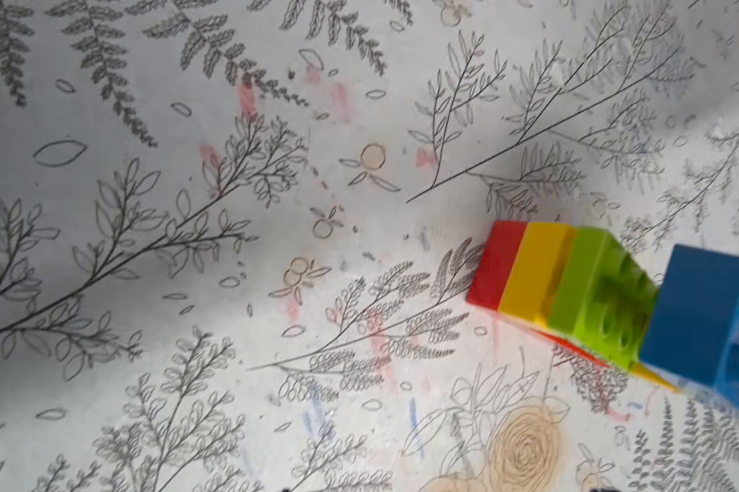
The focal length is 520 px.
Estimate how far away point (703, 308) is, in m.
0.128
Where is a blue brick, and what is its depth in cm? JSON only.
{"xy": [720, 336], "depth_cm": 12.4}
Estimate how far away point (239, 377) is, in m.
0.150
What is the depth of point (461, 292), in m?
0.188
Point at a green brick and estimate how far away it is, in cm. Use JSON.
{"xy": [608, 291], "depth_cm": 15.3}
